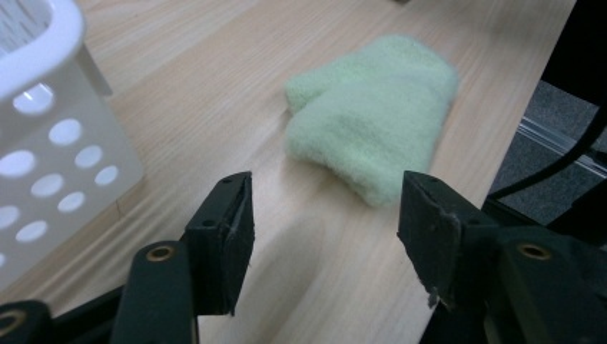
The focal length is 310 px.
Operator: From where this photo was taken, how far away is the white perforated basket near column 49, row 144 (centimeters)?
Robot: Looks like 9.2 centimeters.
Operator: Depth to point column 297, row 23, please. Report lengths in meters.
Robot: The depth is 0.214 meters.
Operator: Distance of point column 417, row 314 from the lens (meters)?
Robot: It's 0.132 meters away.
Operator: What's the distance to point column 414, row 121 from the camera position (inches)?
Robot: Close to 5.7 inches.
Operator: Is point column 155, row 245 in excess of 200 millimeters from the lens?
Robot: no
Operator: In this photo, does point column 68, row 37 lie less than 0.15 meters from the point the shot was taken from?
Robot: yes
